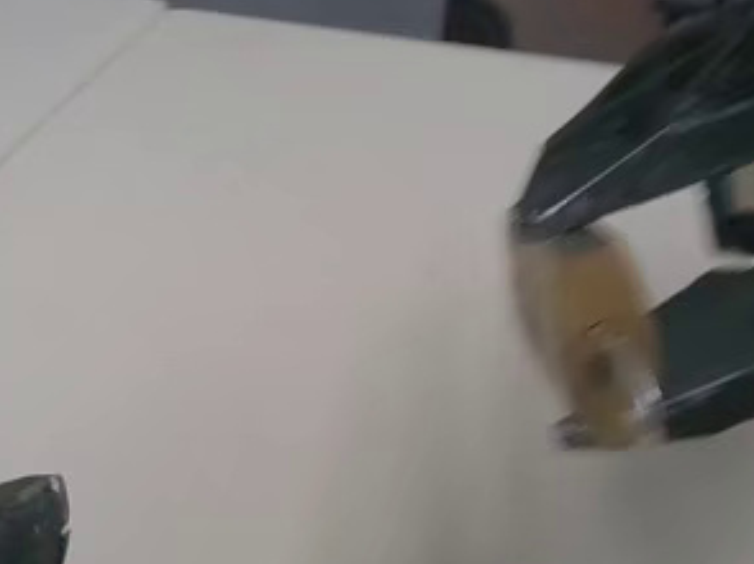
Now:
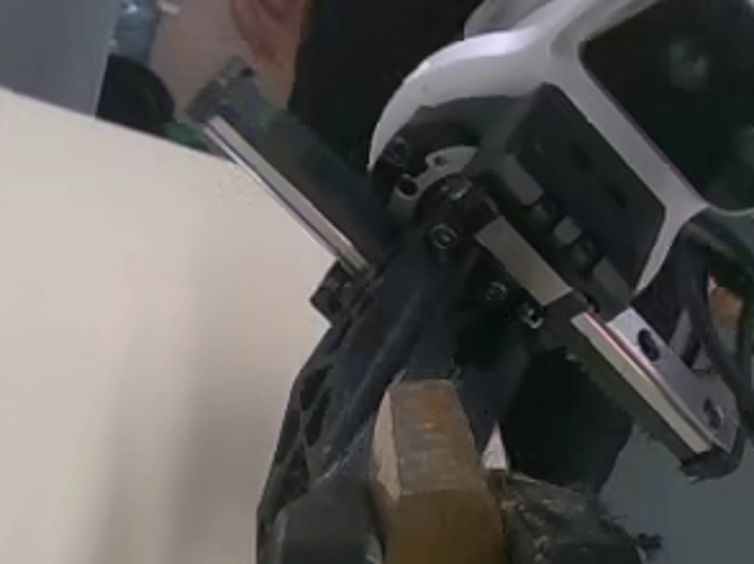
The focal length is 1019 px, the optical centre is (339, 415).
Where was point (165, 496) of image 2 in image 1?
hidden
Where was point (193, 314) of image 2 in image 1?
hidden
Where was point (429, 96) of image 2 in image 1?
moved
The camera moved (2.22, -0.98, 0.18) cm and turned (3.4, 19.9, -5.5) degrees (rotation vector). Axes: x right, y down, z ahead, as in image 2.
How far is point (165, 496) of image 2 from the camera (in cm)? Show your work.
Same point in image 1: hidden, so can't triangulate
Estimated depth ~ 32.1 cm
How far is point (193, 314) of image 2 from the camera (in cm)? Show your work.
Same point in image 1: hidden, so can't triangulate
Estimated depth ~ 41.7 cm
